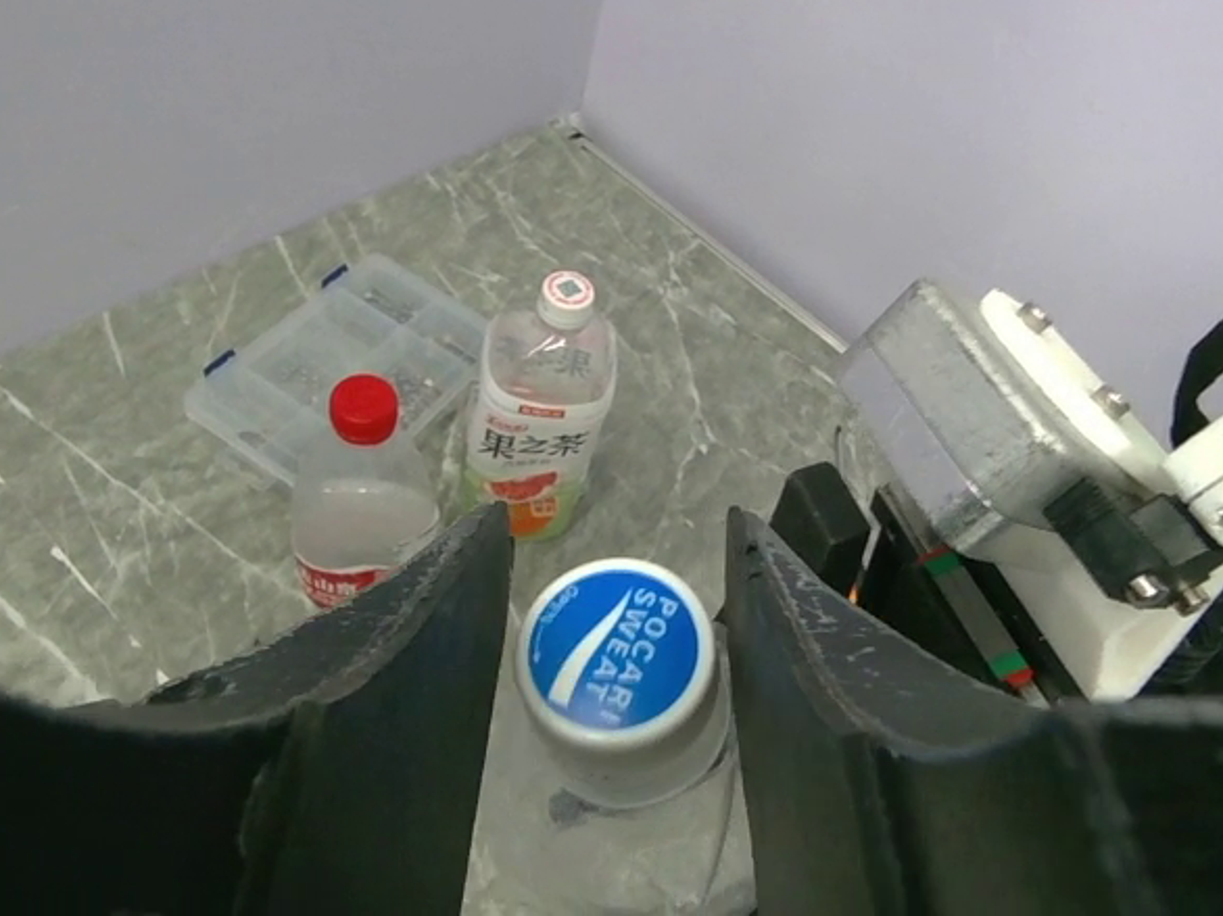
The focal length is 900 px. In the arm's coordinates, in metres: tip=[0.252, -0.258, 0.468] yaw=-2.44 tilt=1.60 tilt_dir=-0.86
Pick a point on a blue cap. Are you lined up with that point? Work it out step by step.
Blue cap: pixel (614, 652)
Where the gripper would land if it went straight down: below the image
Error right in the image ≈ -0.001 m
Error up in the image ≈ -0.026 m (measured parallel to the ground, though from here the point appears above the landing spot)
Image right, in the arm's axes = (cos(yaw), sin(yaw)) = (cos(-2.44), sin(-2.44)) = (-0.764, -0.645)
Image up, in the arm's axes = (-sin(yaw), cos(yaw)) = (0.645, -0.764)
Move = error right × image right + error up × image up = -0.001 × (-0.764, -0.645) + (-0.026) × (0.645, -0.764) = (-0.016, 0.021) m
New position = tip + move = (0.252, -0.258) + (-0.016, 0.021) = (0.236, -0.237) m
Distance to move = √((-0.016)² + 0.021²) = 0.026 m
Lined up (within 0.02 m)? 0.026 ≥ 0.02, so no
